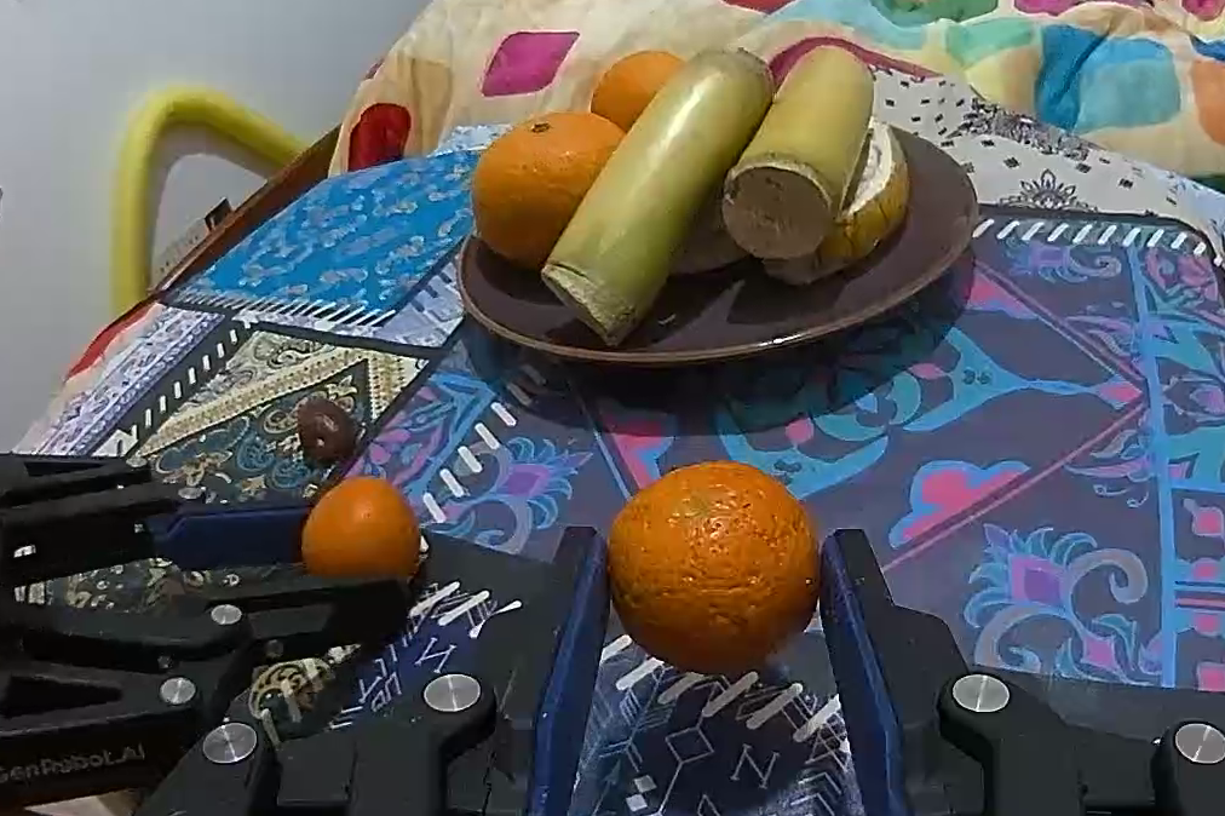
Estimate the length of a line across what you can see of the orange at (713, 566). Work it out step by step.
Physical size ≈ 3.5 cm
Edges: (713, 463), (713, 672)
Size in pixels = 672 - 463 = 209 px
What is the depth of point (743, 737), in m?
0.142
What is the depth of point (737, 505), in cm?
11.8
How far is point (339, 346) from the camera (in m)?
0.285
